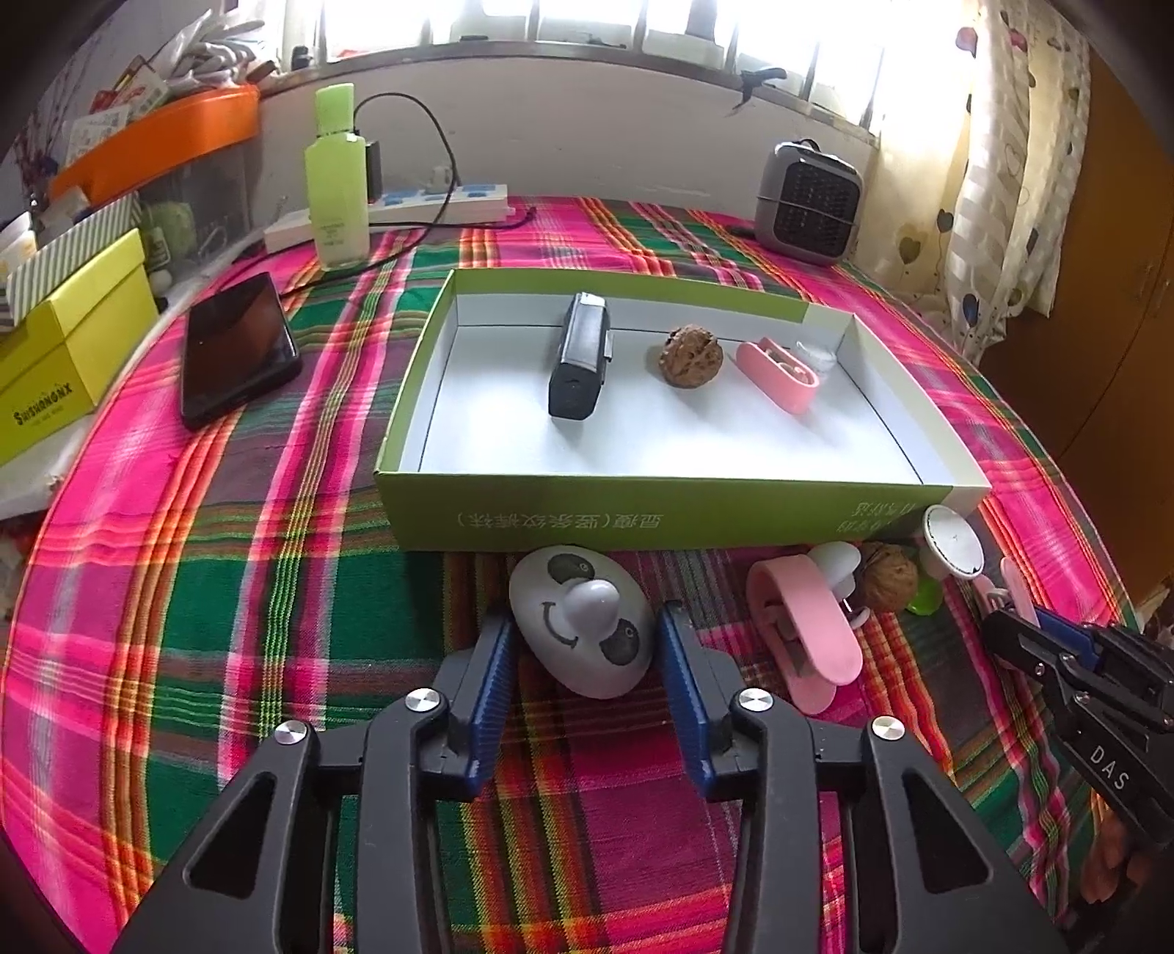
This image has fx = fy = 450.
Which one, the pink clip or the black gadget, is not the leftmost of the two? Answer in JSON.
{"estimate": "the pink clip"}
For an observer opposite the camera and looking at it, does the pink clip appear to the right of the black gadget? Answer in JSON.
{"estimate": "no"}
